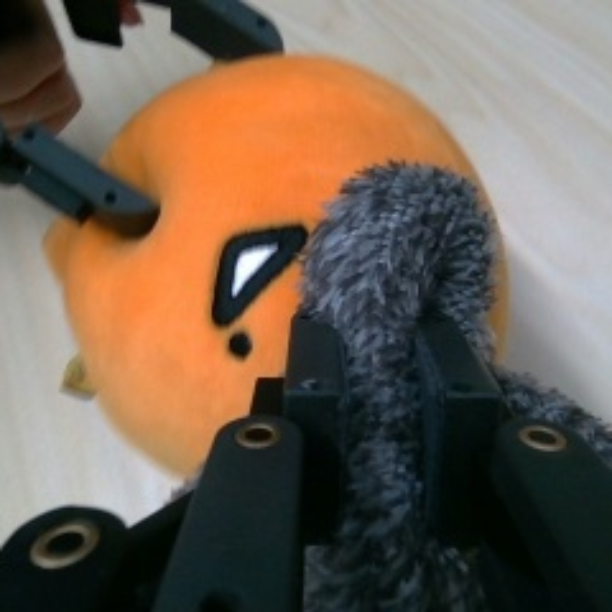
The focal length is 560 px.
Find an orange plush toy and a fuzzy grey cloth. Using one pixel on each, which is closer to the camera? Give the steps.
Orange plush toy: pixel (240, 149), depth ≈ 13.8 cm
Fuzzy grey cloth: pixel (399, 266), depth ≈ 9.5 cm
Depths: 9.5 < 13.8
Closer: fuzzy grey cloth
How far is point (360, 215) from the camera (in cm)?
9.9
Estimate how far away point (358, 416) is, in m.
0.084
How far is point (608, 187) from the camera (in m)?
0.212
